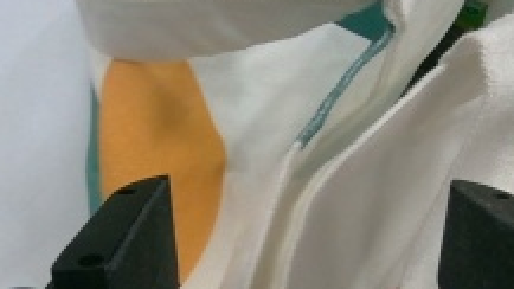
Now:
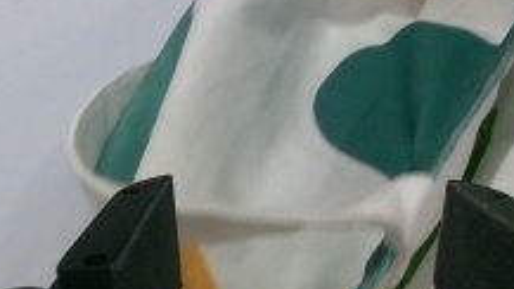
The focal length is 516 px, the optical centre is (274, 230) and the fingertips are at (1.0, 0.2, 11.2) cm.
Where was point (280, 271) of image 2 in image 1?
[276, 111]
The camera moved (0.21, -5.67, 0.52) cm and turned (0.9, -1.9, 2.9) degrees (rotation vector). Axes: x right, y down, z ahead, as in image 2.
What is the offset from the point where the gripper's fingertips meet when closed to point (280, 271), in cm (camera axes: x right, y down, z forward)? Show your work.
In image 1: (276, 111)
Lens distortion: small
With the camera's turn undone = (276, 111) rotated by (-0.9, 1.9, -2.9) degrees = (287, 119)
Shift in y = 119 - 271 = -152 px
Pixels from centre = 119 - 230 = -111 px
Depth = (focal length * move down - pixels from centre * move ahead) / shift = (516 * (-5.67) - (-111) * 0.52) / (-152) = (-2925.72 - (-57.72)) / (-152) = -2868 / (-152) = 18.9 cm
Right of the camera = (x - centre x) * depth / focal length = (280 - 274) * 18.9 / 516 = 0.2 cm
Down from the camera = (y - centre y) * depth / focal length = (271 - 230) * 18.9 / 516 = 1.5 cm
From the fingertips = (right, down, depth) - fingertips = (0.2, 1.5, 18.9) - (1.0, 0.2, 11.2) = (-0.8, 1.3, 7.7) cm
Would the fingertips close on that exact spot? no
